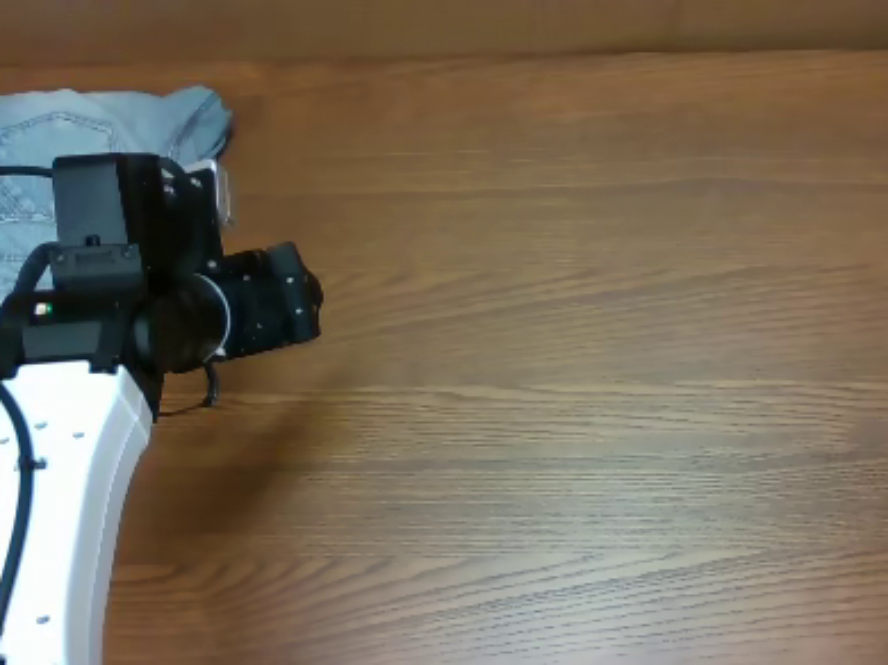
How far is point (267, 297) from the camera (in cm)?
68.5
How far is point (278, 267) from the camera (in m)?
0.708
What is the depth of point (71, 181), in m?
0.564
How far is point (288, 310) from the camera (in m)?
0.706
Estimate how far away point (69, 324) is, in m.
0.517
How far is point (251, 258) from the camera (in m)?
0.683
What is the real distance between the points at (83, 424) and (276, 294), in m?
0.240
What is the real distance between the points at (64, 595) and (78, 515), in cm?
3.9
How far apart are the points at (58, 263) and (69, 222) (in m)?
0.023
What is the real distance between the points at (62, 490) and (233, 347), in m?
0.247
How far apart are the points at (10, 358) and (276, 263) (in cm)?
23.1
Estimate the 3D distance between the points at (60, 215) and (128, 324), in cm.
9.8
